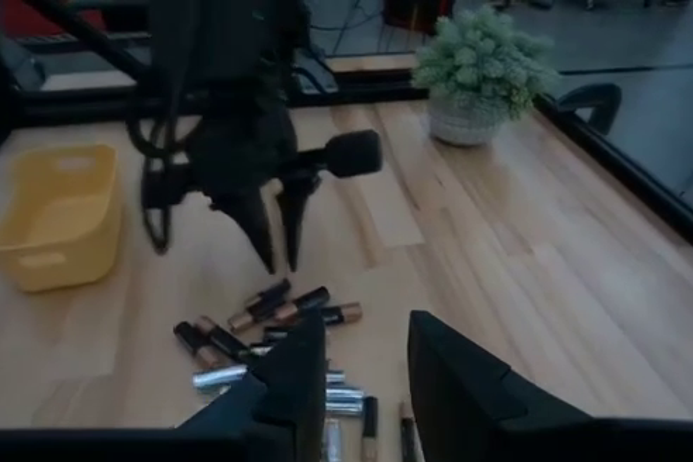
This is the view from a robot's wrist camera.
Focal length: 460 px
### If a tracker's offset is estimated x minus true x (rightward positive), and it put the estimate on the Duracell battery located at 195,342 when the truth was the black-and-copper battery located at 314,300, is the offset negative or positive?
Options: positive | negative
negative

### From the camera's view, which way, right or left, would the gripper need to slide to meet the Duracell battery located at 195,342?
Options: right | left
left

